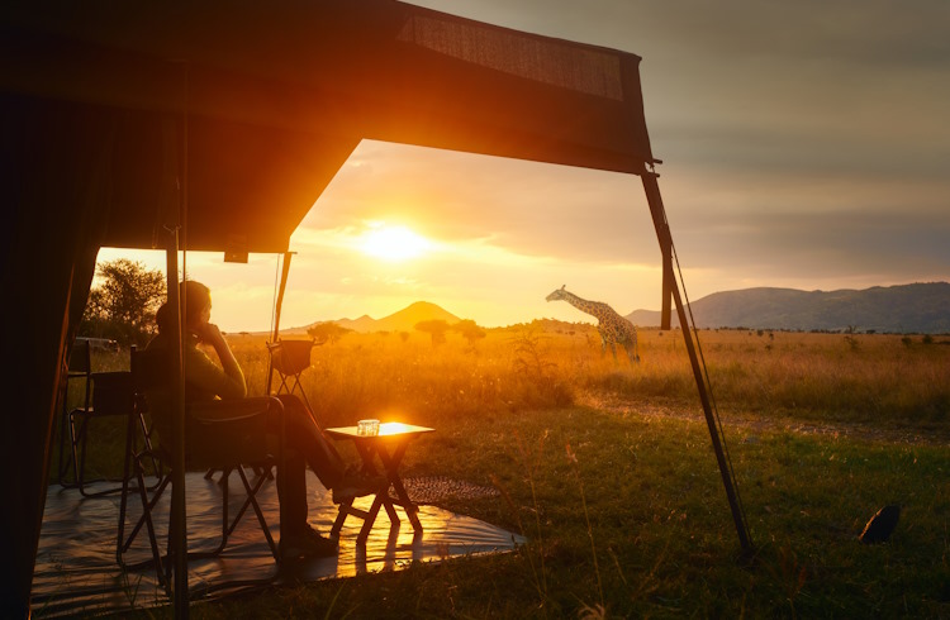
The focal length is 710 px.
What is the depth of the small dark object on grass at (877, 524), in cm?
400.8
